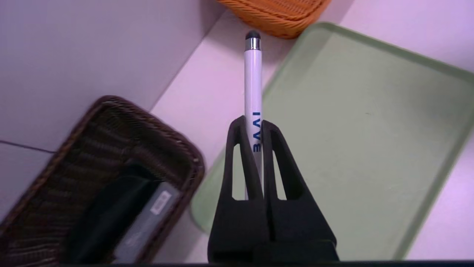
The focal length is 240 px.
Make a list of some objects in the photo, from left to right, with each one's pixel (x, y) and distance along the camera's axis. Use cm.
1. dark brown wicker basket: [114, 131], 36.7 cm
2. green tray: [374, 129], 33.7 cm

